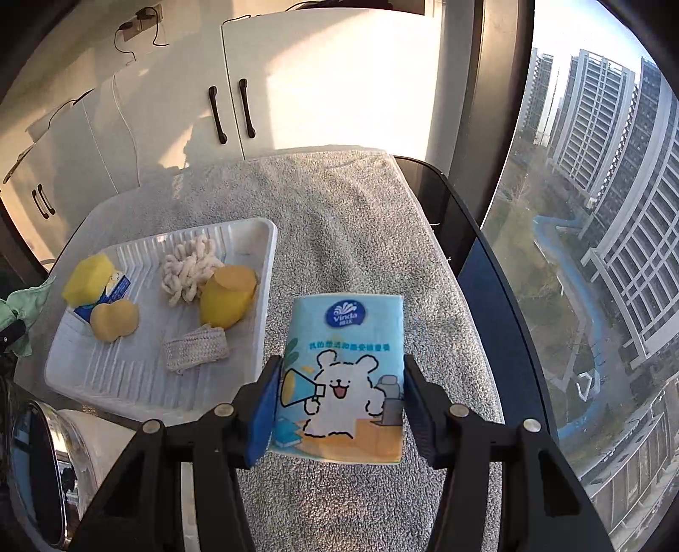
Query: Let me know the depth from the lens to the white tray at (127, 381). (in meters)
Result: The depth is 0.166 m.
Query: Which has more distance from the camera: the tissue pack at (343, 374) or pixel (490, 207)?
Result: The farther one is pixel (490, 207).
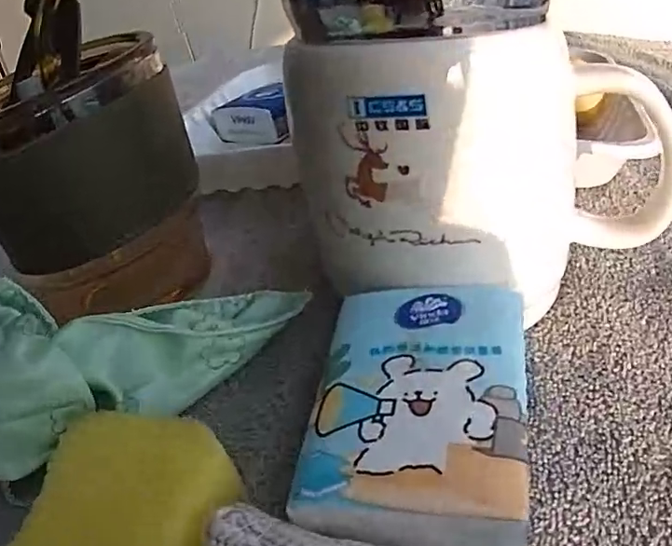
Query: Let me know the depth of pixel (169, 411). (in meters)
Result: The depth is 0.167 m.
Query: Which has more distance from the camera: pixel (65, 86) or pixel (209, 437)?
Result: The farther one is pixel (65, 86).
